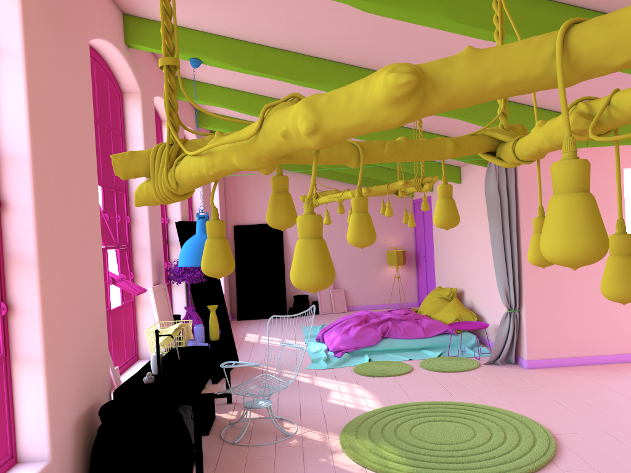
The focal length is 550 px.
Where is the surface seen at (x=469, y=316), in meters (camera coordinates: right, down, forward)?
(2.47, 1.18, 8.76)

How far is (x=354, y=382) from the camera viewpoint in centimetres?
698

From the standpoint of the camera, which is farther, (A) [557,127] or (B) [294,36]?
(B) [294,36]

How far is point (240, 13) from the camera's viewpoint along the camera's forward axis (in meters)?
4.58

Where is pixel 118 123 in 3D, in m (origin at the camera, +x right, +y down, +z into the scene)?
(-2.02, -1.22, 5.59)

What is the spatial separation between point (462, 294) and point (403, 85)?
925 cm

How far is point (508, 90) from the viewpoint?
0.93 m

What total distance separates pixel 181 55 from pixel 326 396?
161 inches

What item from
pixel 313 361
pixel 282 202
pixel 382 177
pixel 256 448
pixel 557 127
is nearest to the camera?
pixel 557 127

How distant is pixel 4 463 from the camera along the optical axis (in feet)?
10.1

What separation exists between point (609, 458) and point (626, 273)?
12.7 feet

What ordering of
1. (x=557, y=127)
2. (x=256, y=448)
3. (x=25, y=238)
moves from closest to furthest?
(x=557, y=127) < (x=25, y=238) < (x=256, y=448)

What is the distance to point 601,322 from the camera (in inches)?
284

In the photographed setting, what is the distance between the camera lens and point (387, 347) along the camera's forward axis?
850 cm

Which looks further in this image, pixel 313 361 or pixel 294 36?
pixel 313 361

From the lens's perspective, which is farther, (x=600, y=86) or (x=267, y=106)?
(x=600, y=86)

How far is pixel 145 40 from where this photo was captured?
5.20 m

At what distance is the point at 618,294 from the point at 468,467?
11.1 ft

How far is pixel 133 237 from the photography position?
5.75 m

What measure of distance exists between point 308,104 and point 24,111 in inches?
106

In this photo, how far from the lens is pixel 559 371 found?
275 inches

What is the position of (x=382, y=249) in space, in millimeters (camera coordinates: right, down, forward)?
(1606, 152, 13128)

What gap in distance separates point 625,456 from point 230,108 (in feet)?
19.0
